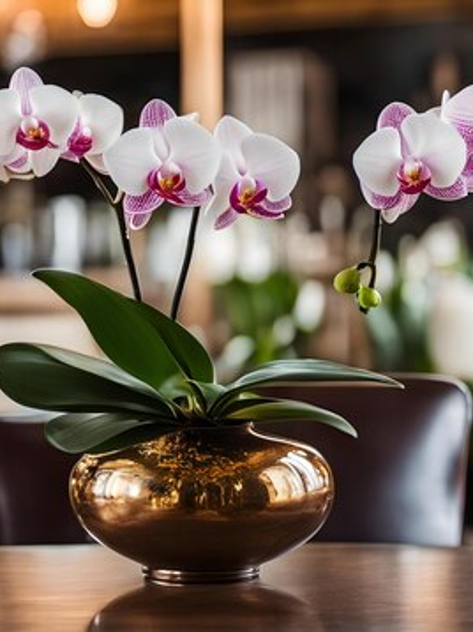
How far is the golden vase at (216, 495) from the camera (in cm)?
188.6
